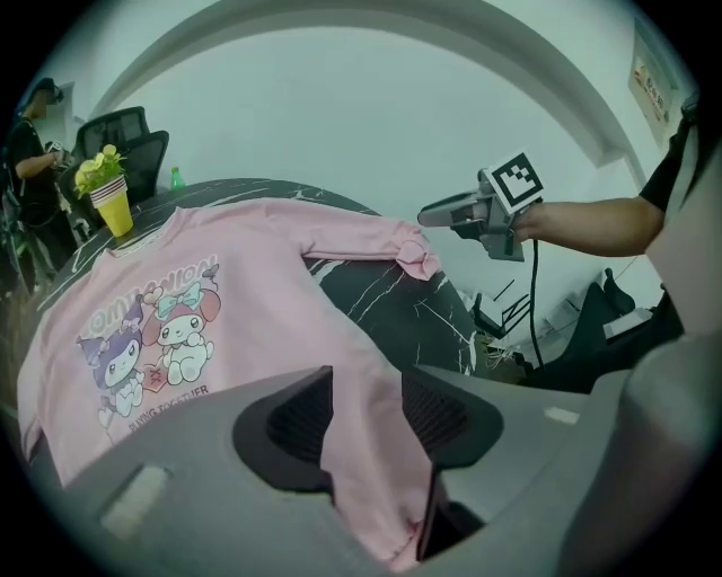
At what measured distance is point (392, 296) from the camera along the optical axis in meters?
0.23

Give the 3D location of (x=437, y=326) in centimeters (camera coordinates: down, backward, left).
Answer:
(5.5, -21.0, -9.5)

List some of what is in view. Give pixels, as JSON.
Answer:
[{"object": "hem", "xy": [371, 451]}]

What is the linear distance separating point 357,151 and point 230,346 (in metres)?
0.72

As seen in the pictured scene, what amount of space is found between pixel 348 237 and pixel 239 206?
0.628 feet

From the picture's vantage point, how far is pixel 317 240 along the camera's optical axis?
0.24 meters

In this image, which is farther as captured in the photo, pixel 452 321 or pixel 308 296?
pixel 452 321

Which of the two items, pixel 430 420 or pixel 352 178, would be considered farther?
pixel 352 178

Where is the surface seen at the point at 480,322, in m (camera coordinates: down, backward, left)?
(0.188, -0.724, -0.561)

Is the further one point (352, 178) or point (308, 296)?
point (352, 178)

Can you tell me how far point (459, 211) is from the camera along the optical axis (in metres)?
0.22

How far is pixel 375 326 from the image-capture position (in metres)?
0.19

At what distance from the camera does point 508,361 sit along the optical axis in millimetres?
1064

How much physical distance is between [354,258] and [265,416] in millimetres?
231

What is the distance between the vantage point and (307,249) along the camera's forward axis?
22.7cm

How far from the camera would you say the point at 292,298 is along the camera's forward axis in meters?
0.16

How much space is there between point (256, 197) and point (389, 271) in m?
0.34

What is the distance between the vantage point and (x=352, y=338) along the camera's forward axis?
0.14 meters
